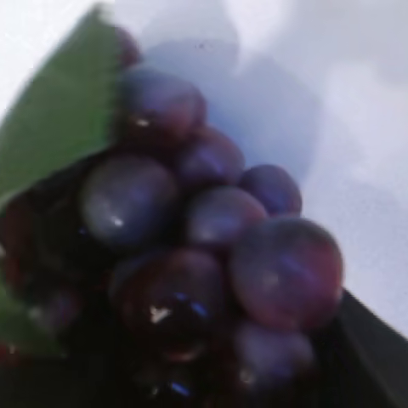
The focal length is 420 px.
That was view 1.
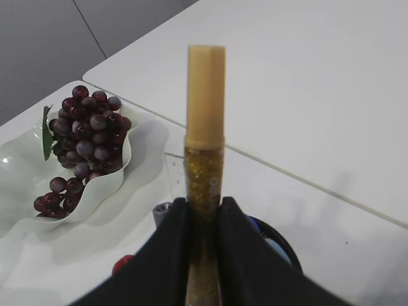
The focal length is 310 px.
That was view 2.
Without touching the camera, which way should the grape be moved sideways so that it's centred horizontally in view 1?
left
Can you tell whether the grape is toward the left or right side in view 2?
left
